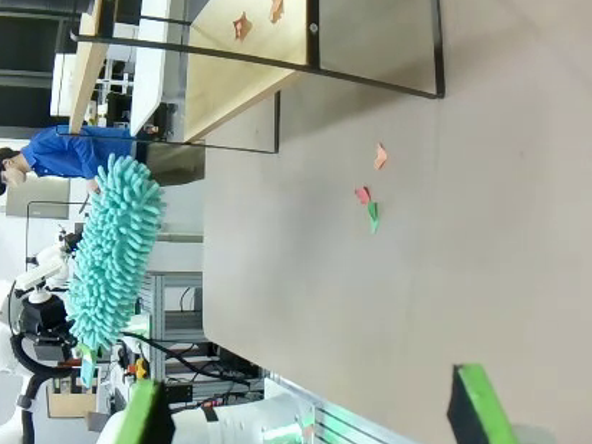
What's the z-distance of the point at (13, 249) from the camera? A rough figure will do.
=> ~4.90 m
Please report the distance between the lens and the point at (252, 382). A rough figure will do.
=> ~2.67 m
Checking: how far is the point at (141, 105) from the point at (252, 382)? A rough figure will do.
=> ~1.53 m
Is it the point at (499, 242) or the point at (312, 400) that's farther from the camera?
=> The point at (312, 400)
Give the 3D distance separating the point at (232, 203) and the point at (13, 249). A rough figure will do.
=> ~4.80 m
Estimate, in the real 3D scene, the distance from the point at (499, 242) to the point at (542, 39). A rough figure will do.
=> ~0.18 m
